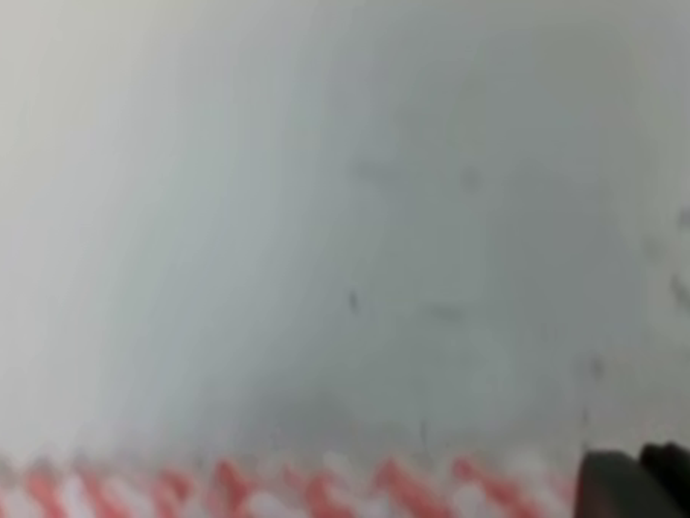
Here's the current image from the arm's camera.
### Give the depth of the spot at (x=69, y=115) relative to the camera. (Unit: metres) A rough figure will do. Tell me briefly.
Approximately 0.20 meters.

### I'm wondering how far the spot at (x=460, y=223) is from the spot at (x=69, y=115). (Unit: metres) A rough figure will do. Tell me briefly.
0.09 meters

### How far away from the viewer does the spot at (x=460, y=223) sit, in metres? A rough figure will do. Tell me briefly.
Around 0.16 meters.

